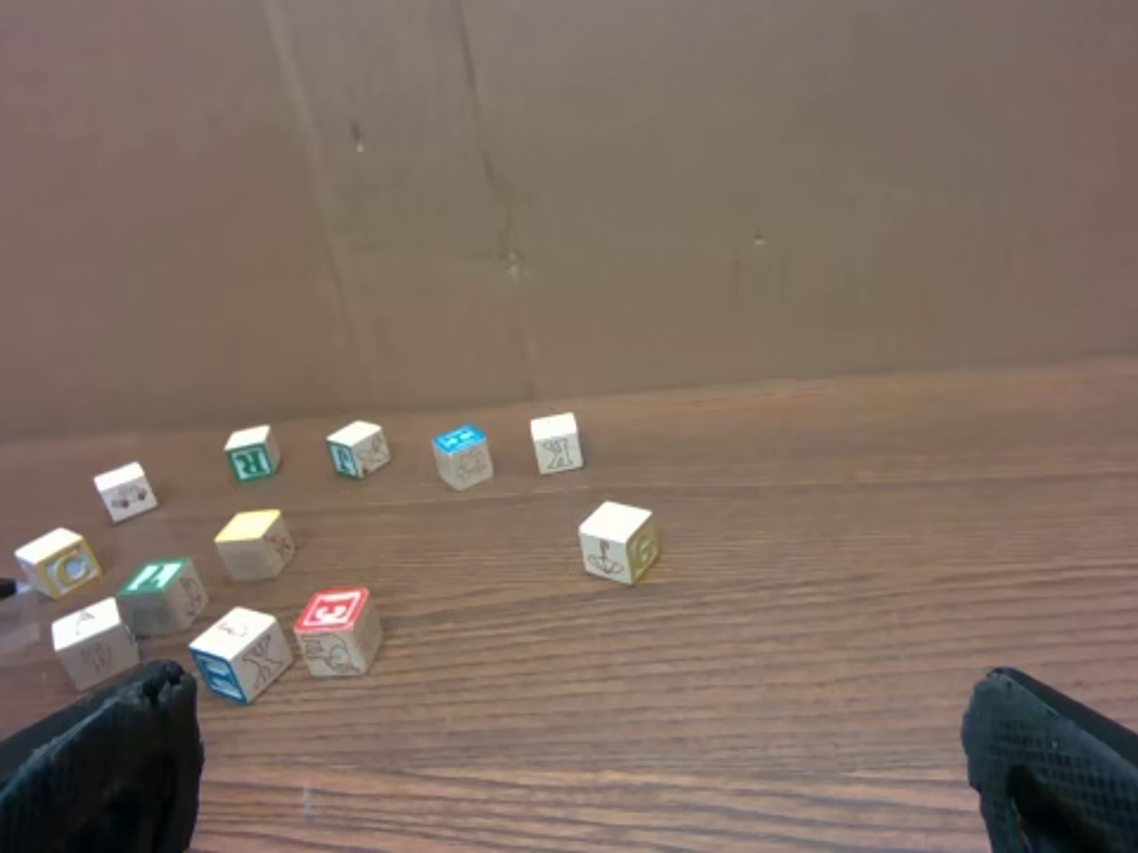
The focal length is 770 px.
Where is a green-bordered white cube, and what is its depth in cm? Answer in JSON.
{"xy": [162, 600], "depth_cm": 41.8}
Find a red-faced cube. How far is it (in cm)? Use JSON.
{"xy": [340, 624], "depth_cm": 36.6}
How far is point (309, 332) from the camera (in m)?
0.67
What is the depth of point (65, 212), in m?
0.66
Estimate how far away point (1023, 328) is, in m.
0.58
